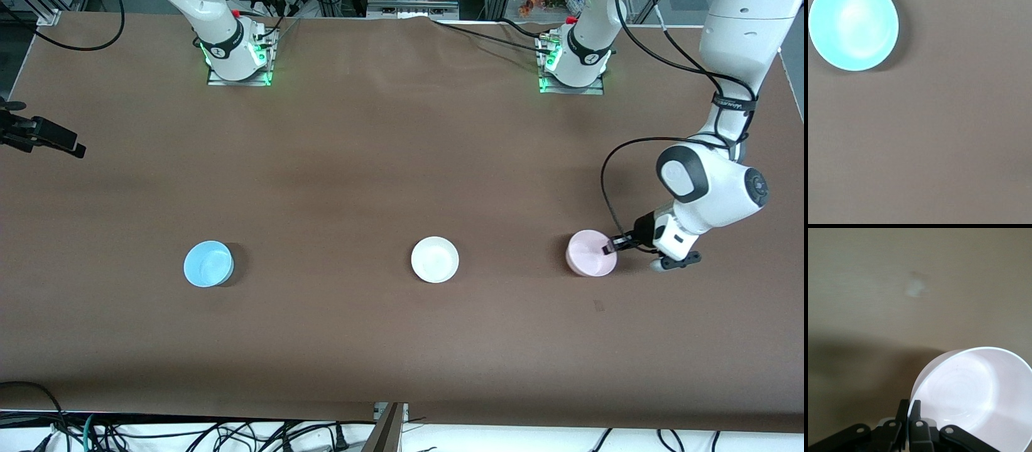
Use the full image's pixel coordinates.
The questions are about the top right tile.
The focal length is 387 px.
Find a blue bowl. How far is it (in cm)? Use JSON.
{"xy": [854, 25], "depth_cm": 54.5}
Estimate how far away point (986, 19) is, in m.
0.543
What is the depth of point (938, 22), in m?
0.546
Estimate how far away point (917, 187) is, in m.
0.605
